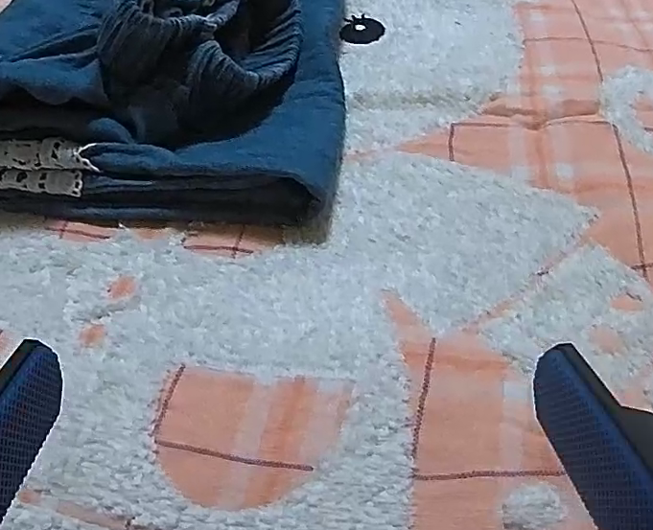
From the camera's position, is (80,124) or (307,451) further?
(80,124)

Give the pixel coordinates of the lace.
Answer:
(25, 169)

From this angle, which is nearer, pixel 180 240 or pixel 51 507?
pixel 51 507

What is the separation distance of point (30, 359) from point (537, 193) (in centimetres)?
18.9

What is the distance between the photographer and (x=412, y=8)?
0.325 metres

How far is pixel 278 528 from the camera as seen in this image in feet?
0.495

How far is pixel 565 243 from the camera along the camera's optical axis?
203 millimetres

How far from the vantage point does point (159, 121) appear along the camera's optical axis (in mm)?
223

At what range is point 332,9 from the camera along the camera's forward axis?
281 mm

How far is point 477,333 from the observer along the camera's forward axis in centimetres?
18.5

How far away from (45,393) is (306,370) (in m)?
0.092

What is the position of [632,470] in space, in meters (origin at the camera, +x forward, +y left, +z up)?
(0.076, -0.045, -0.032)

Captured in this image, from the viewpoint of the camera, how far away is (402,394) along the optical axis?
173 mm

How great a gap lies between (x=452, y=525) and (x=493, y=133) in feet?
0.543

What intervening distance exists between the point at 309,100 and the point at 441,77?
0.238 feet

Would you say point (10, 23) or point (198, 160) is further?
point (10, 23)

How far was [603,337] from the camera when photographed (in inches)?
6.95

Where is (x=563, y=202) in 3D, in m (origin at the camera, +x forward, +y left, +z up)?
(0.216, -0.093, 0.022)
